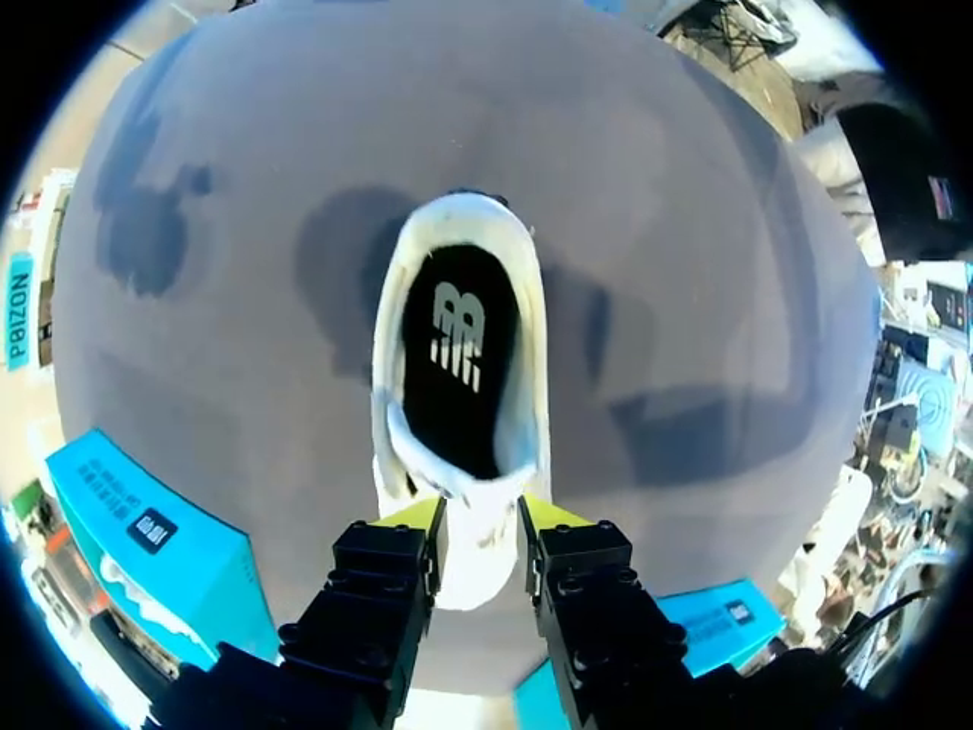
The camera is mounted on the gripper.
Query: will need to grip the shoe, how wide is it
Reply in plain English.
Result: Something like 77 mm.
